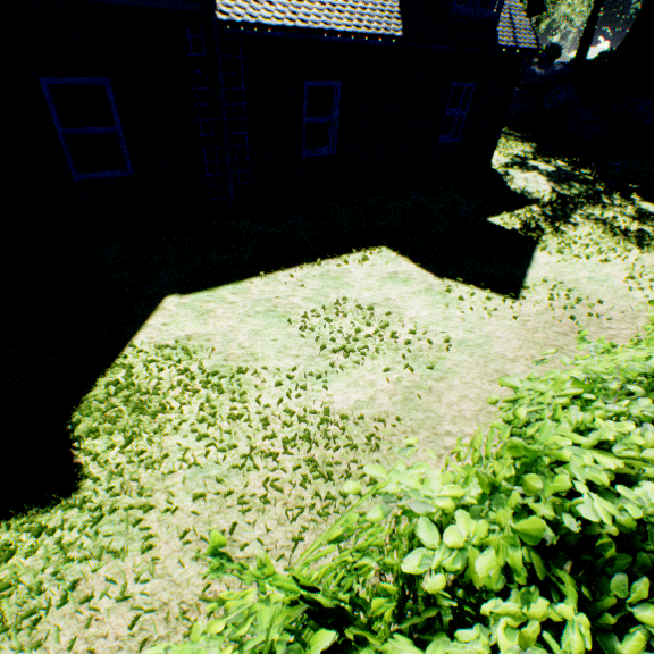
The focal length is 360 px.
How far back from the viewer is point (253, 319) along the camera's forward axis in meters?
5.58

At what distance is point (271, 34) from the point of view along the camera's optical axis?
7.06m

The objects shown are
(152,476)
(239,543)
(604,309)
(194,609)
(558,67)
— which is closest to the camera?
(194,609)

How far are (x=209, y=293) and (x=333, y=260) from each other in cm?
255

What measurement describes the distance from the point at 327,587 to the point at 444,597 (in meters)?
0.58

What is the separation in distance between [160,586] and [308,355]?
2.97 m

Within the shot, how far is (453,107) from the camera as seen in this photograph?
11535 millimetres

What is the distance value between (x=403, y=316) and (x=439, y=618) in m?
4.82

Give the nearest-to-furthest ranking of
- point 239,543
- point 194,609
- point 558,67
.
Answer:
point 194,609, point 239,543, point 558,67

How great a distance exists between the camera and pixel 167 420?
3974mm

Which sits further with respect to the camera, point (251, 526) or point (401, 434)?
point (401, 434)

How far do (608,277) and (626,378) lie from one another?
22.5 feet

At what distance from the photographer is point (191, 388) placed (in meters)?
4.35

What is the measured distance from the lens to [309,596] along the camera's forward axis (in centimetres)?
114

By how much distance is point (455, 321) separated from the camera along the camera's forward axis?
5.95 m

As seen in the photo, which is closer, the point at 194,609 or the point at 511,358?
the point at 194,609

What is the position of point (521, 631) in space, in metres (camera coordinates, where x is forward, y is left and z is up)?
(1.04, -0.56, -0.89)

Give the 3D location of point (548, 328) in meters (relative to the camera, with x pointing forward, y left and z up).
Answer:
(5.99, -3.61, -0.04)

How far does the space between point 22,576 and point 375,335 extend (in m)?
4.52

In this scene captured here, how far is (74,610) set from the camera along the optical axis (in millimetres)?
2627

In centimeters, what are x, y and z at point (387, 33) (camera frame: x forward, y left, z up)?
(858, -138, 673)

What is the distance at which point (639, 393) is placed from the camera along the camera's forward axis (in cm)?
208
